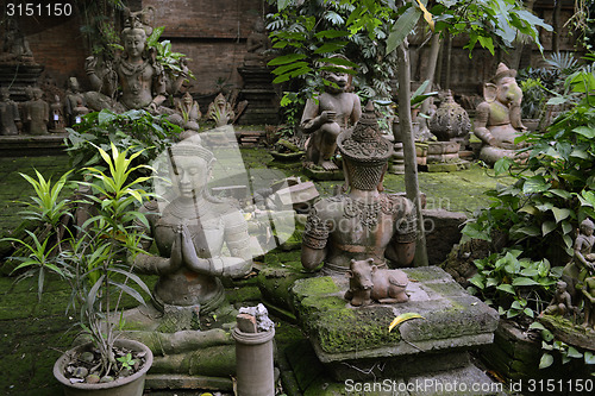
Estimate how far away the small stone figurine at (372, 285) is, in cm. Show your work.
Opposite edges: (344, 295), (409, 295)
Physical size ≈ 38.2 cm
Size in the image = 409 - 344 = 65 px
Focal length ≈ 500 px
Distance = focal length * physical size / size in the image = 500 * 38.2 / 65 = 293.8 cm
